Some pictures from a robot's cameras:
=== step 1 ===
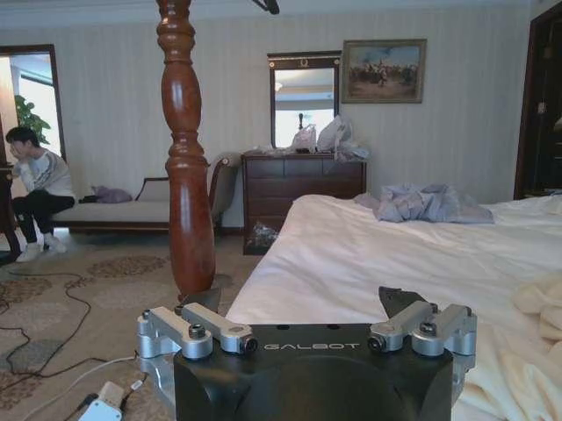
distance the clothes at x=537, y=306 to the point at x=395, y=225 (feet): 1.9
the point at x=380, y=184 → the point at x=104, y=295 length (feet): 9.0
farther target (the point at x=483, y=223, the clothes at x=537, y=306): point at x=483, y=223
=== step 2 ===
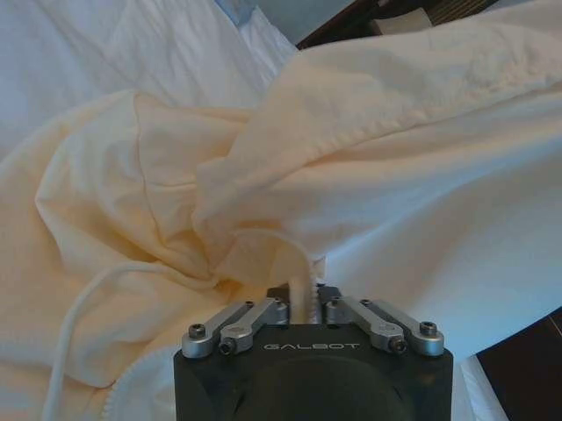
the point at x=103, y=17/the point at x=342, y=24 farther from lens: point at x=342, y=24
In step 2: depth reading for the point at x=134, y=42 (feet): 1.3
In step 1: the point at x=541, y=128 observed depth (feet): 10.8
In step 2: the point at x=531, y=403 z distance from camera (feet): 4.3
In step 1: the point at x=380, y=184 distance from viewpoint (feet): 12.0
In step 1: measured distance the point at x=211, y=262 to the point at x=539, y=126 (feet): 12.4
